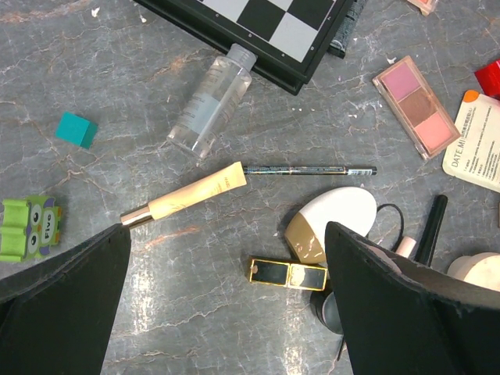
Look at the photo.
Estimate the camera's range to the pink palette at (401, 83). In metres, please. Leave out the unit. 0.357
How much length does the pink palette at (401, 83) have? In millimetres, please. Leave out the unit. 104
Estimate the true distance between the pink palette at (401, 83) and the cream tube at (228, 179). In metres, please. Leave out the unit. 0.212
